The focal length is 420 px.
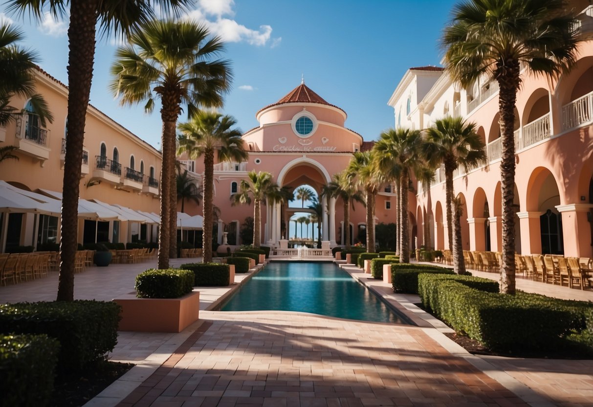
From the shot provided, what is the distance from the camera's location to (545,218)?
21.8 metres

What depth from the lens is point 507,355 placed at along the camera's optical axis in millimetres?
5629

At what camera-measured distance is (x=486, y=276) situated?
16.6m

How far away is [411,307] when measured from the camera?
959cm

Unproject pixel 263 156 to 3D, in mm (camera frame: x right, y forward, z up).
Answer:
(-3094, 39375, 4456)

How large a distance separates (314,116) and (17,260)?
3150 cm

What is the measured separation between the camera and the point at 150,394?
4113 mm

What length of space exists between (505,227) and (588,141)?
7.01 meters

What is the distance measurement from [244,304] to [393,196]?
3165 cm

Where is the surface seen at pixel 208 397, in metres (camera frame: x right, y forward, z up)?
(-0.85, 4.02, -1.87)

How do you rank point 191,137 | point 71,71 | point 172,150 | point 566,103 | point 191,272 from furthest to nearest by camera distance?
point 191,137, point 566,103, point 172,150, point 191,272, point 71,71

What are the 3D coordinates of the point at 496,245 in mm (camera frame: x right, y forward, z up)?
(9435, 19672, -1972)

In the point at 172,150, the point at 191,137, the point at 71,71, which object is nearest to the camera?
the point at 71,71

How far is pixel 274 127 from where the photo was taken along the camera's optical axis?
4103cm

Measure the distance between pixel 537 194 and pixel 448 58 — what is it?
9.66 metres

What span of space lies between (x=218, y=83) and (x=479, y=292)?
8.80 m

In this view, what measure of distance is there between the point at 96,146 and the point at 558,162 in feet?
75.5

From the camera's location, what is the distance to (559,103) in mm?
14422

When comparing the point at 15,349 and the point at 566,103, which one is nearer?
the point at 15,349

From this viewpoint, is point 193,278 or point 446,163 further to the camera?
point 446,163

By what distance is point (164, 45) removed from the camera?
34.6 feet

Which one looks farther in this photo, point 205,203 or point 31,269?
point 205,203

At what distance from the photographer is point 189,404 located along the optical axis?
12.7 feet
